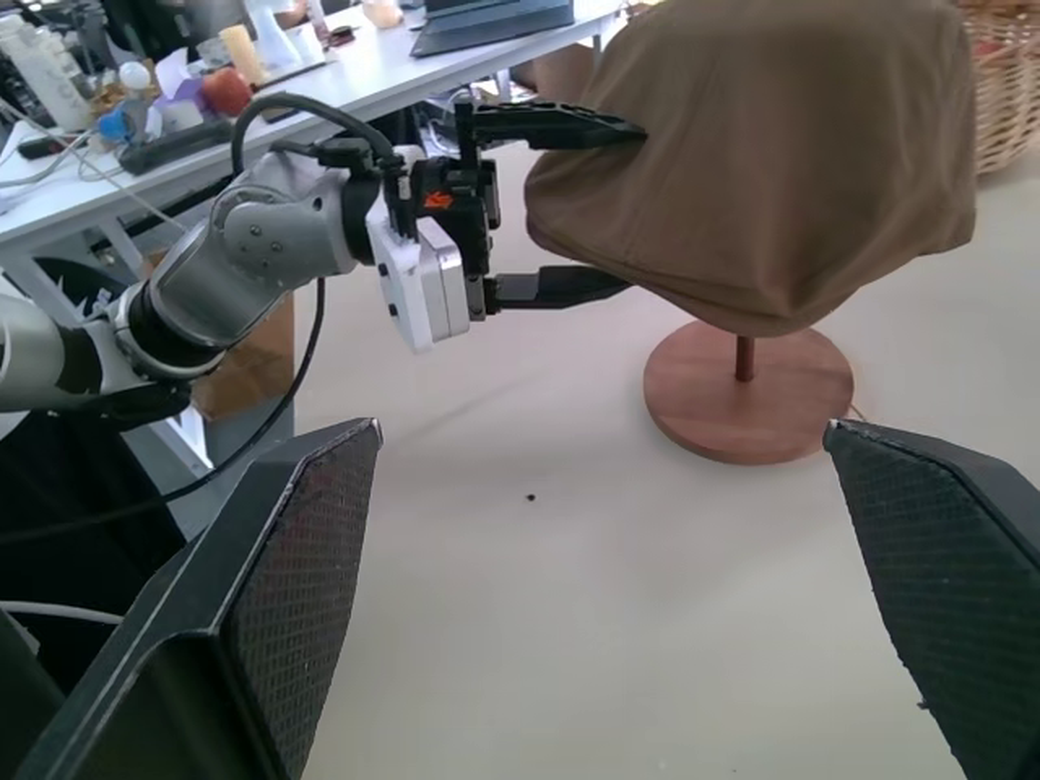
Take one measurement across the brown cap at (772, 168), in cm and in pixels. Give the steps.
Physical span ≈ 21.1 cm
Opposite edges: (533, 168), (975, 168)
Span in pixels = 975 − 533 = 442 px
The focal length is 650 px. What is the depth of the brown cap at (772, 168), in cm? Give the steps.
Depth = focal length × physical span / span in pixels = 650 × 21.1 / 442 = 31.0 cm
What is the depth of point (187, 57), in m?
1.30
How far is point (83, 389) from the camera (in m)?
0.38
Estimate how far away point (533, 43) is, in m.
1.12
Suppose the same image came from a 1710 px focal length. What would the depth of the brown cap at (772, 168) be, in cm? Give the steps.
Depth = focal length × physical span / span in pixels = 1710 × 21.1 / 442 = 81.6 cm
